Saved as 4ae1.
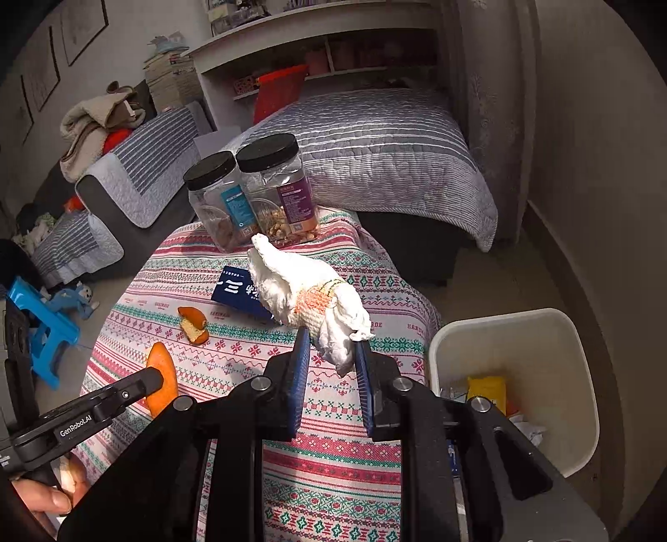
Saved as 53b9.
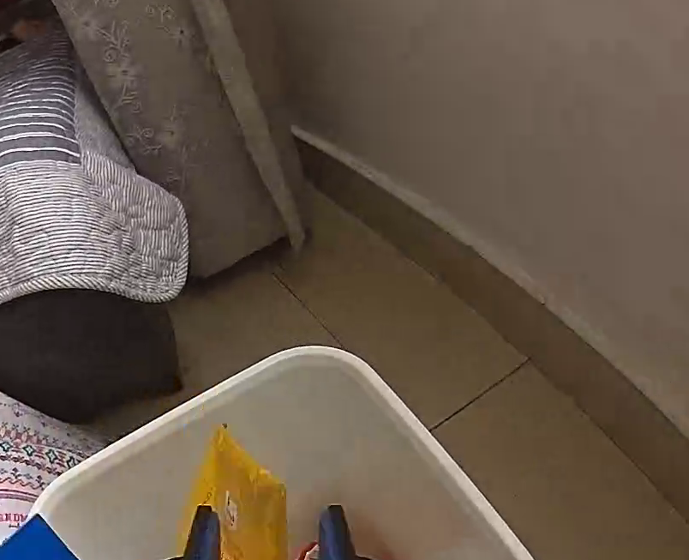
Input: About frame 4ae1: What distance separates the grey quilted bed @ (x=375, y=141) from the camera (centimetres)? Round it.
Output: 39 cm
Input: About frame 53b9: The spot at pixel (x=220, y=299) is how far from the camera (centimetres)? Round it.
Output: 72 cm
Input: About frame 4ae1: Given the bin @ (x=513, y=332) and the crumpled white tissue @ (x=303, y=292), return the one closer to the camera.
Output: the crumpled white tissue
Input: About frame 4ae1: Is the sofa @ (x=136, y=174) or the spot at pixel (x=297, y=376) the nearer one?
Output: the spot at pixel (x=297, y=376)
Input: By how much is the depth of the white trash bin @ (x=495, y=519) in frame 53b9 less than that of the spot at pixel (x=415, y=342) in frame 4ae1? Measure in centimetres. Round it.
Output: 6 cm
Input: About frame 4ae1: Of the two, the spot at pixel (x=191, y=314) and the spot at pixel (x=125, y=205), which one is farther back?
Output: the spot at pixel (x=125, y=205)
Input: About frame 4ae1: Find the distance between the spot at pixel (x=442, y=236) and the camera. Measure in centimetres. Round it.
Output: 48 cm
